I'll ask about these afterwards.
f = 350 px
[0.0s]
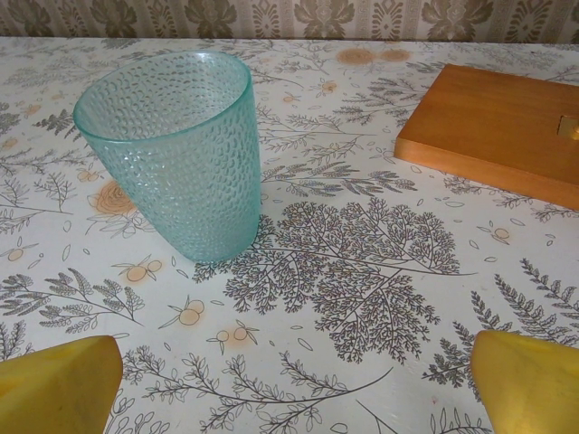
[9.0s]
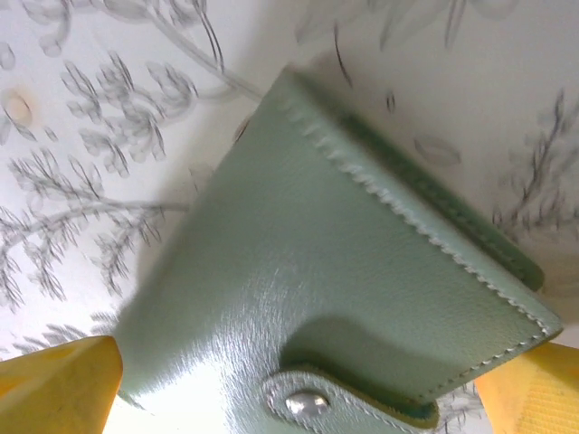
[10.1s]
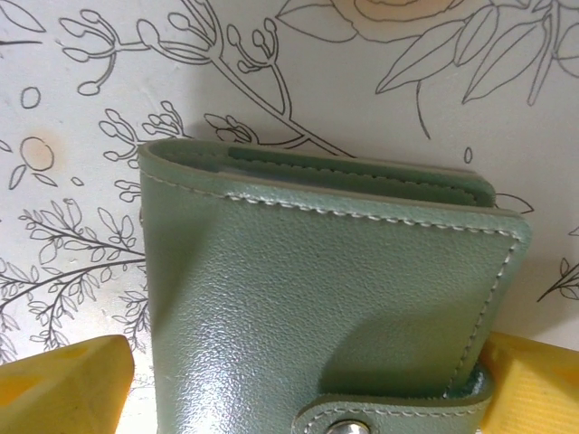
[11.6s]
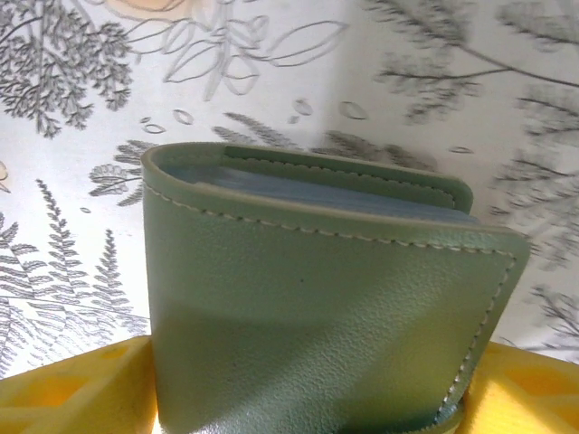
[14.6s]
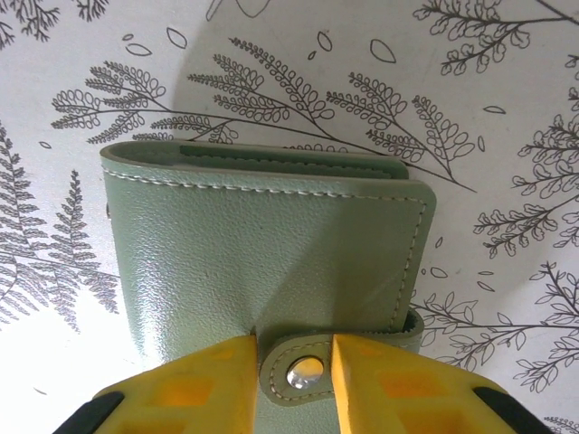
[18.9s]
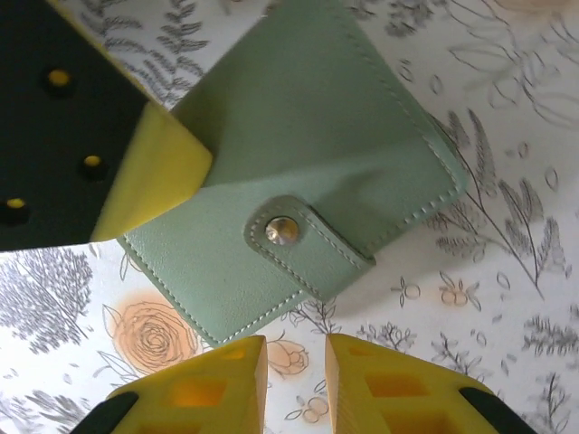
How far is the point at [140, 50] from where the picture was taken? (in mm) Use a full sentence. From the lens, the point at [140, 50] is about 125 millimeters away.
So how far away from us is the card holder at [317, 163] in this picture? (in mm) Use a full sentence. The distance from the camera to the card holder at [317, 163] is 105 millimeters.
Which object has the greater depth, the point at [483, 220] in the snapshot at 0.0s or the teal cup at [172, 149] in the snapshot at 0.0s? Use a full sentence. Between the point at [483, 220] in the snapshot at 0.0s and the teal cup at [172, 149] in the snapshot at 0.0s, the more distant from the lens is the point at [483, 220] in the snapshot at 0.0s.
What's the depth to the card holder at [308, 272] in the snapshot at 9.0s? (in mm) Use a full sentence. The scene depth at the card holder at [308, 272] in the snapshot at 9.0s is 69 millimeters.
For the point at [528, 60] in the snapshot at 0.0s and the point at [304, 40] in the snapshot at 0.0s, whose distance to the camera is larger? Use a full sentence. When the point at [528, 60] in the snapshot at 0.0s and the point at [304, 40] in the snapshot at 0.0s are compared by camera distance, the farther is the point at [304, 40] in the snapshot at 0.0s.
